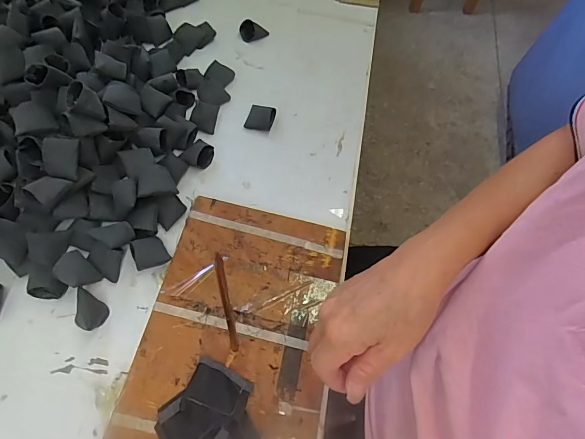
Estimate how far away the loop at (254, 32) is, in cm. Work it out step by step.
Endpoints: (239, 32), (268, 32)
Actual size ≈ 4.6 cm
Apparent size = 268 - 239 = 29 px
Focal length ≈ 390 px
Distance from the camera = focal length × actual size / apparent size = 390 × 4.6 / 29 = 61.9 cm
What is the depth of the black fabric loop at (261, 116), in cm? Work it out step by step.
Endpoints: (247, 116), (274, 120)
Actual size ≈ 3.7 cm
Apparent size = √((274 - 247)² + (120 - 116)²) = 27 px
Distance from the camera = focal length × actual size / apparent size = 390 × 3.7 / 27 = 53.4 cm
